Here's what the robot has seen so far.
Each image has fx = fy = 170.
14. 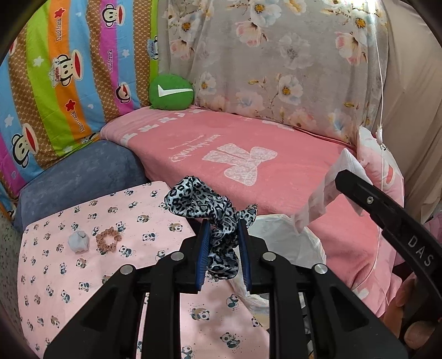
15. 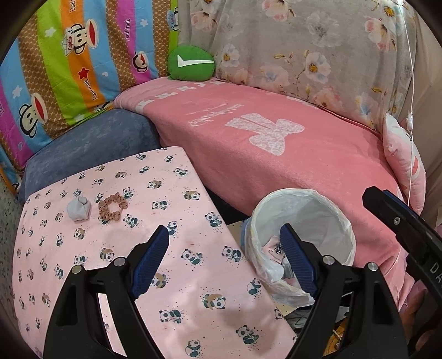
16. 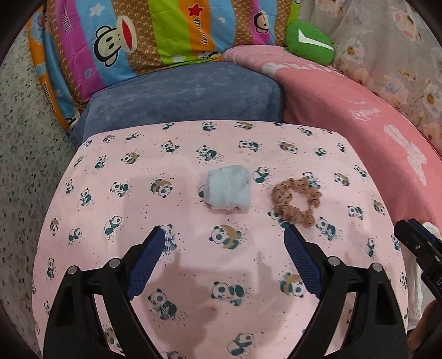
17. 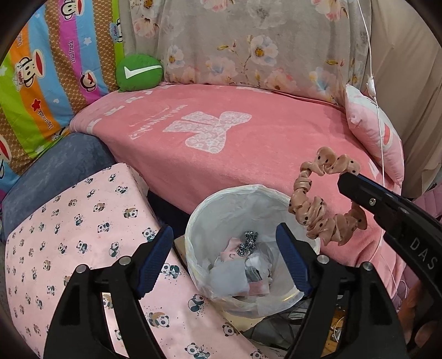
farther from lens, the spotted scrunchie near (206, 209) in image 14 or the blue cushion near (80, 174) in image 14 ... The blue cushion.
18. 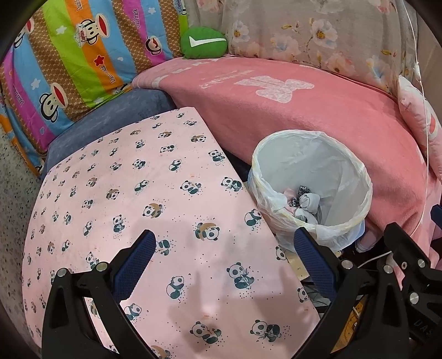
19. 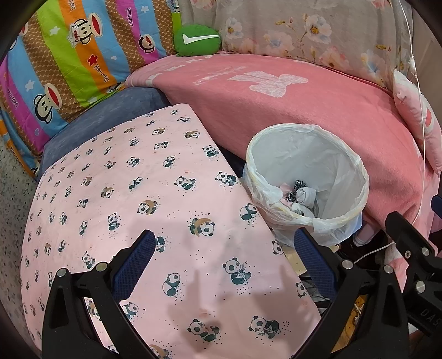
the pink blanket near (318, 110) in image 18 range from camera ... 14.5 inches.
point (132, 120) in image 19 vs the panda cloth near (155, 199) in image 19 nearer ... The panda cloth near (155, 199) in image 19.
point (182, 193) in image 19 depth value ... 10.5 inches.
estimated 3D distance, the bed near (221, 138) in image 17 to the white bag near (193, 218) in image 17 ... 9.5 inches.
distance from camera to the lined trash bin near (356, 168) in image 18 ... 10.7 inches.
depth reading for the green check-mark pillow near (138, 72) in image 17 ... 33.8 inches.
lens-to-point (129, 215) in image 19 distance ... 9.7 inches.
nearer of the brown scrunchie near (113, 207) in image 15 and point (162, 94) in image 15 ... The brown scrunchie near (113, 207) in image 15.
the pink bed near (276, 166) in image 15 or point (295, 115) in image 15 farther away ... Point (295, 115) in image 15.
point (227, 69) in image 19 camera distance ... 23.5 inches.
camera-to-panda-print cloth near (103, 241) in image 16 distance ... 6.8 inches.
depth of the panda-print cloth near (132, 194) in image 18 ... 11.2 inches.
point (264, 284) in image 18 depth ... 6.9 inches.
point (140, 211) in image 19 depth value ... 9.8 inches.
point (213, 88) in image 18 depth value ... 19.6 inches.
